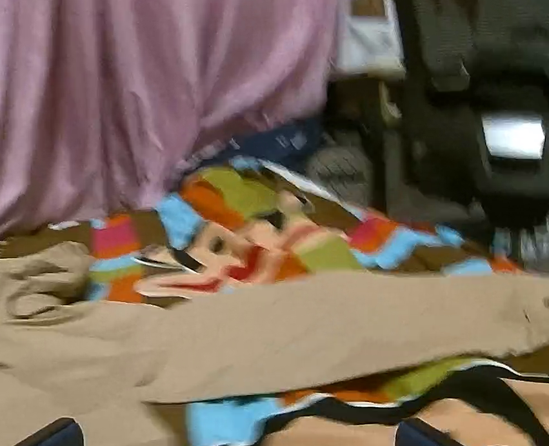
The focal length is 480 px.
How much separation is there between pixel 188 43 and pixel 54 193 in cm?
56.0

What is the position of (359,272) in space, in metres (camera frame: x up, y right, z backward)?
(-0.051, 0.090, -0.507)

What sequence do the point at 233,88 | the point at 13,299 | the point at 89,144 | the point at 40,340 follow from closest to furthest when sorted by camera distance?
the point at 40,340 < the point at 13,299 < the point at 89,144 < the point at 233,88

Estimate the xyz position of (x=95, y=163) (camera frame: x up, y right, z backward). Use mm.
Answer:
(174, -482, -1254)

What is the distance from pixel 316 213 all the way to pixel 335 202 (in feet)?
0.140

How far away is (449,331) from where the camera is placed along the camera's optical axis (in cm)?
36.1

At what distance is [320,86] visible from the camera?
1.403 m

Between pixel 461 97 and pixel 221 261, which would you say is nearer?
pixel 221 261

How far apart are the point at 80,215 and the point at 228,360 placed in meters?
0.975

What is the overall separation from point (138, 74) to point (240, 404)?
1152 mm

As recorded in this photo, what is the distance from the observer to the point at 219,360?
1.387 ft

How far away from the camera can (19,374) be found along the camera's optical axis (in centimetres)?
44.3

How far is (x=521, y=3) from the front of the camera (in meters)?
0.713

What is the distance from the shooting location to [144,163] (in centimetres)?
133.0

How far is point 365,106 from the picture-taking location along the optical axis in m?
1.265

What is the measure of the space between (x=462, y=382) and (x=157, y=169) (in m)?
1.165

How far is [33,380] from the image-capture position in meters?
0.425

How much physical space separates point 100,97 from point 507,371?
3.997ft

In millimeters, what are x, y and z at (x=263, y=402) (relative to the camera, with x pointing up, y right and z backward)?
(-138, -8, -355)

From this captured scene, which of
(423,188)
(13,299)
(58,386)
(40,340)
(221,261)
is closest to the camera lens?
(58,386)

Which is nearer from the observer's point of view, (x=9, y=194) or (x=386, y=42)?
(x=9, y=194)

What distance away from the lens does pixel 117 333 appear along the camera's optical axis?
0.526 metres

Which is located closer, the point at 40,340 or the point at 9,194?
the point at 40,340
